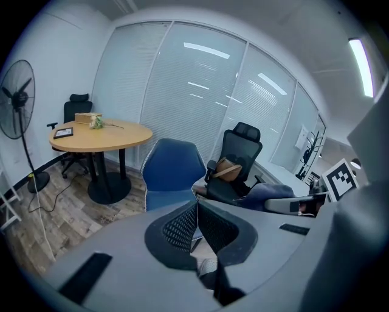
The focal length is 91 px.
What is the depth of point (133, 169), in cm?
129.6
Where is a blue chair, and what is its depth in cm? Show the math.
Position in the image: (173, 172)
Edge pixels: (142, 176), (205, 168)
Apparent span = sqrt((205 - 142)^2 + (176 - 168)^2) = 64 px
Actual span ≈ 42.6 cm
Distance = focal length * actual span / apparent span = 91 * 42.6 / 64 = 60.6 cm
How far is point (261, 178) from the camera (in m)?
0.839
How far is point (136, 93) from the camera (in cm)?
91.8
